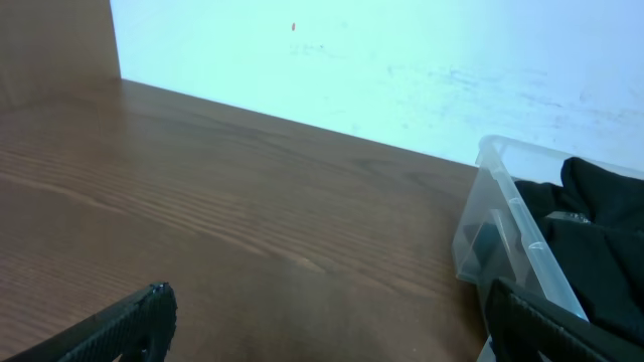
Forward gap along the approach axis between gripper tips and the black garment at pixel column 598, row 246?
around 9.4cm
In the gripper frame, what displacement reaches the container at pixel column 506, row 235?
13.7cm to the right, then 7.1cm down, then 13.0cm forward
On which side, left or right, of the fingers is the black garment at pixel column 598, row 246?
right
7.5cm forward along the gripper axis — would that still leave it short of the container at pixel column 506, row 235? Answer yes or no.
yes
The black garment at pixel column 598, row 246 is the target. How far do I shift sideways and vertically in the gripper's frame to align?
17.3cm to the right, then 5.4cm down
